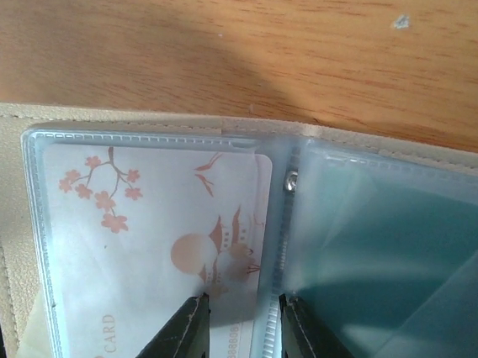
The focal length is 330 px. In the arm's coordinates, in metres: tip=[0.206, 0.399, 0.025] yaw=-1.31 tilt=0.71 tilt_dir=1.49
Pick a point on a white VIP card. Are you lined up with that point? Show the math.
White VIP card: pixel (155, 228)
Where the gripper would land if it went straight down: (245, 313)
Offset right in the image ≈ -0.015 m
Offset up in the image ≈ 0.028 m
Image right, in the arm's axes = (cos(yaw), sin(yaw)) = (cos(-1.31), sin(-1.31)) = (0.258, -0.966)
Image up, in the arm's axes = (-sin(yaw), cos(yaw)) = (0.966, 0.258)
Move = offset right × image right + offset up × image up = -0.015 × (0.258, -0.966) + 0.028 × (0.966, 0.258) = (0.023, 0.022) m
Target = tip + move = (0.206, 0.399) + (0.023, 0.022) = (0.229, 0.421) m
Length of the move = √(0.023² + 0.022²) = 0.032 m
Lined up (within 0.02 m)? 0.032 ≥ 0.02, so no
